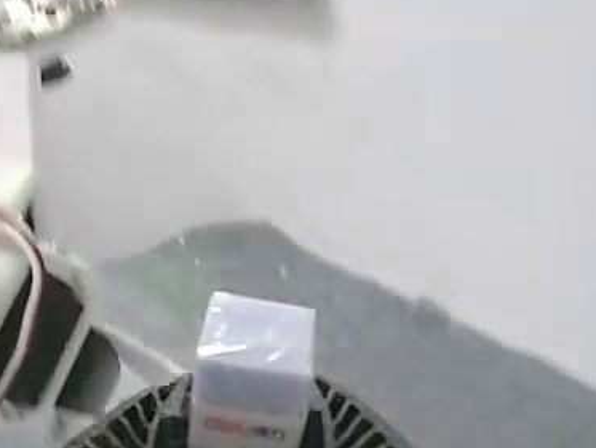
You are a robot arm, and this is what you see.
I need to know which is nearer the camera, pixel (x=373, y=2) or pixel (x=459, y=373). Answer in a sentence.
Pixel (x=459, y=373) sits closer.
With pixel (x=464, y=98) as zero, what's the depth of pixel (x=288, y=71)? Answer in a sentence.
It's 150 mm deeper.
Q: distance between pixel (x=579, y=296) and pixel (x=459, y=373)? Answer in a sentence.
My estimate is 110 mm.
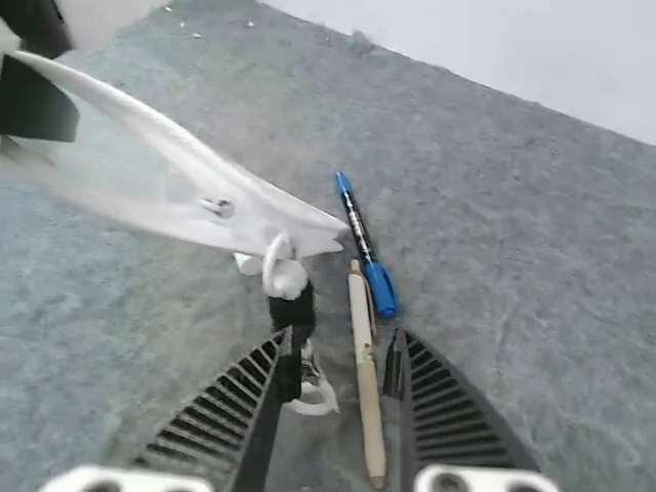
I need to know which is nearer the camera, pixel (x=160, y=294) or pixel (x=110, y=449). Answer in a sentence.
Pixel (x=110, y=449) sits closer.
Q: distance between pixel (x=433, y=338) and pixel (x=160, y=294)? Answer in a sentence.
My estimate is 207 mm.
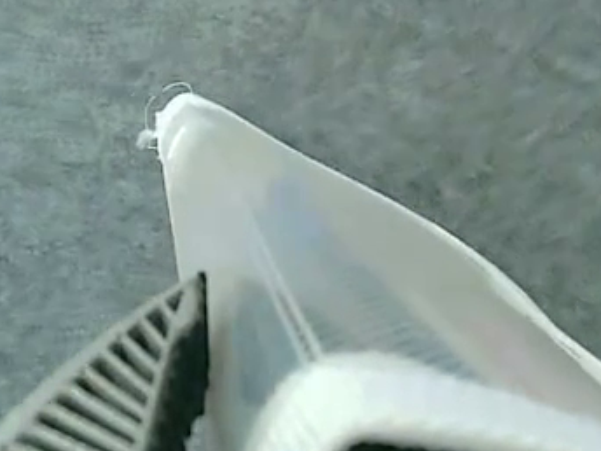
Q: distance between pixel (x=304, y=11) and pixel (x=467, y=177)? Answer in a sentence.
My estimate is 106 mm.
